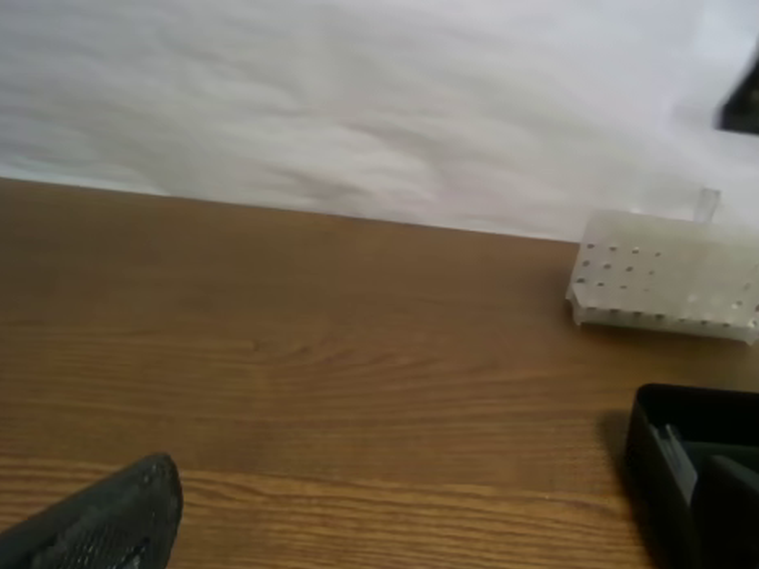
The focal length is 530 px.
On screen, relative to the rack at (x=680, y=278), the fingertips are lower.
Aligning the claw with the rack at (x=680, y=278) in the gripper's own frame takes 20.8 centimetres right and 11.9 centimetres down.
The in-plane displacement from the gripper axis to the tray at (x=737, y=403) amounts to 19.6 centimetres right and 14.6 centimetres down.
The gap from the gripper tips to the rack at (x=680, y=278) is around 42.9 centimetres.
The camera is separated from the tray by 34.9 centimetres.
